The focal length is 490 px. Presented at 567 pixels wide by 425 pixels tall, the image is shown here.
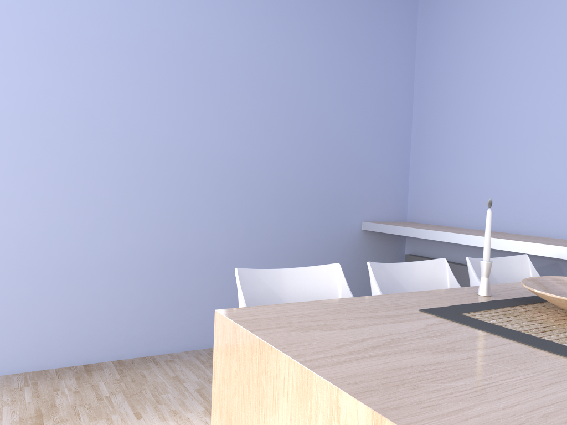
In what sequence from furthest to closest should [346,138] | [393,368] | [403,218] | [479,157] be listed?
[403,218] → [346,138] → [479,157] → [393,368]

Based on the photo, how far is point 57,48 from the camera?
8.80ft

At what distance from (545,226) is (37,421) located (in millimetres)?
2922

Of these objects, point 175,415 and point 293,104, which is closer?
point 175,415

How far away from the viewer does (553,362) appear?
1.06 metres

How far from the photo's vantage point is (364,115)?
147 inches

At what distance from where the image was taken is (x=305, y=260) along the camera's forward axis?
11.7 feet

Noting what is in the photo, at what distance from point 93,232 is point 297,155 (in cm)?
144

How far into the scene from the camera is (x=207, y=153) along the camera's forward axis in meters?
3.14

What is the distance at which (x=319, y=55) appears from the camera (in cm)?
351

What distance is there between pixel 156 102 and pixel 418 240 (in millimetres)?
2246

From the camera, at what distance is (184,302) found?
3128 mm

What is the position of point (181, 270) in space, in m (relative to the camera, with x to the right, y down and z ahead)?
(-0.65, 0.37, 3.10)

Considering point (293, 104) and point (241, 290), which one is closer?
point (241, 290)

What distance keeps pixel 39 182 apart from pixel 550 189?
2.96 m

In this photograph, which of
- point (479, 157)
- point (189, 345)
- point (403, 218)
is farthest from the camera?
point (403, 218)

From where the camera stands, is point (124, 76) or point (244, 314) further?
point (124, 76)

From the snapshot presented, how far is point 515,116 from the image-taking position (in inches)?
125

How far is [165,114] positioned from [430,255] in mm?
2221

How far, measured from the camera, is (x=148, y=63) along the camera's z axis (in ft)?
9.59

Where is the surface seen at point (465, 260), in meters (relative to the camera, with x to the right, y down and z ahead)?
(1.30, 0.35, 3.50)

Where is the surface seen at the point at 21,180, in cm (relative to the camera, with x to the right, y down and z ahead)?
(-141, -17, 263)

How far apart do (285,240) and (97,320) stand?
133cm
